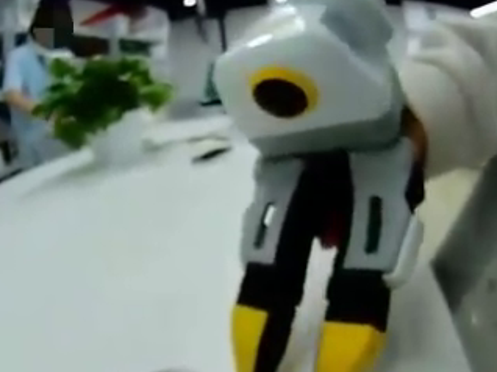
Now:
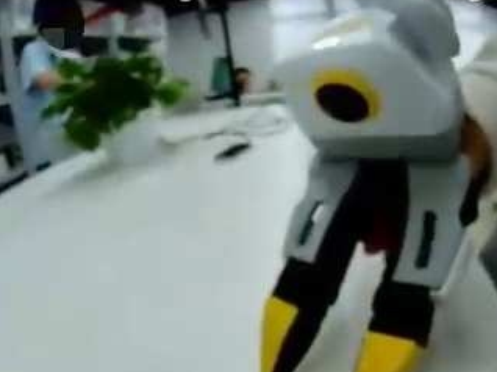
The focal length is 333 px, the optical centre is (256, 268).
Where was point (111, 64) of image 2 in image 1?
[101, 66]
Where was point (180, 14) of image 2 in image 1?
[182, 19]
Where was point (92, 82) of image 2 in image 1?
[82, 83]
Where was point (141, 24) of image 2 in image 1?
[143, 27]
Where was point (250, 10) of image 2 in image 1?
[250, 17]
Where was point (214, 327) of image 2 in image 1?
[153, 312]
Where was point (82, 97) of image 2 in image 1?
[70, 97]
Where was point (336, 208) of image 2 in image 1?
moved
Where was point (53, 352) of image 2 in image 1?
[13, 329]
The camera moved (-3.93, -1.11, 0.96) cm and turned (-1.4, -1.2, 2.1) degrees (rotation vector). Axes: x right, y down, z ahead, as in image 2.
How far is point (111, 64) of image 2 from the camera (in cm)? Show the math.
In image 1: (101, 66)
Lens distortion: too large to triangulate
Depth ≈ 58.9 cm
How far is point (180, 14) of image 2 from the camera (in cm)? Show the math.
In image 1: (182, 19)
Lens distortion: too large to triangulate
Depth ≈ 363.2 cm
